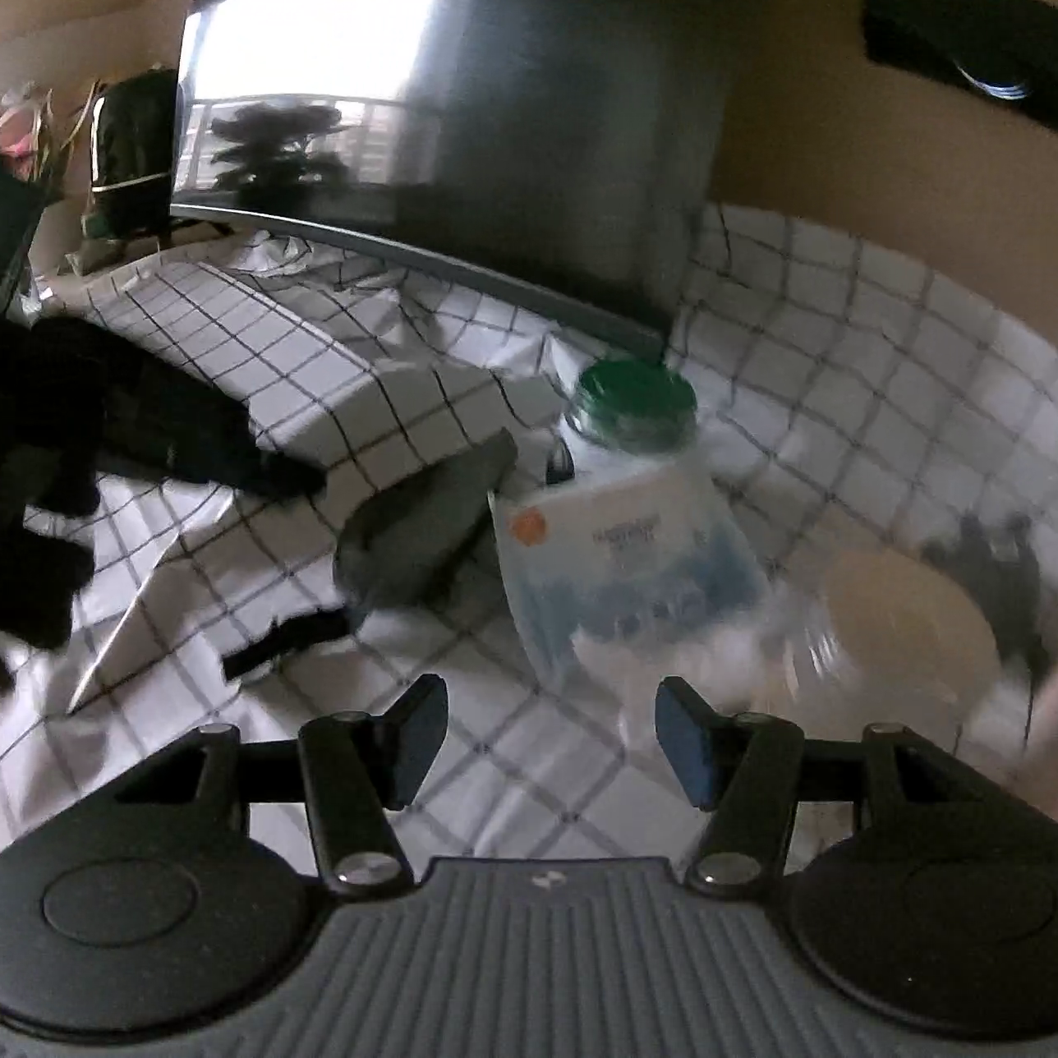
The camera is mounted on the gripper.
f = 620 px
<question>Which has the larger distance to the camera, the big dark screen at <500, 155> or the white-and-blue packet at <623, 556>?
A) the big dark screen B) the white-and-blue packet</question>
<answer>A</answer>
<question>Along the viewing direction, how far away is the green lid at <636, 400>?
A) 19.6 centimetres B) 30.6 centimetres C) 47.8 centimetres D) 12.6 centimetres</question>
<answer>B</answer>
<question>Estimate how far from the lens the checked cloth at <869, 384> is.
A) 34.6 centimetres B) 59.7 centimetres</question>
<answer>A</answer>
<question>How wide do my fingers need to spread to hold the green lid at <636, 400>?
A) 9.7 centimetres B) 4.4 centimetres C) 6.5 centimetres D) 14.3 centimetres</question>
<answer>C</answer>
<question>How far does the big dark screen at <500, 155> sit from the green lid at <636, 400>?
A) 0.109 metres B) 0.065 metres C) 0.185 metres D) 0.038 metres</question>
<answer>C</answer>
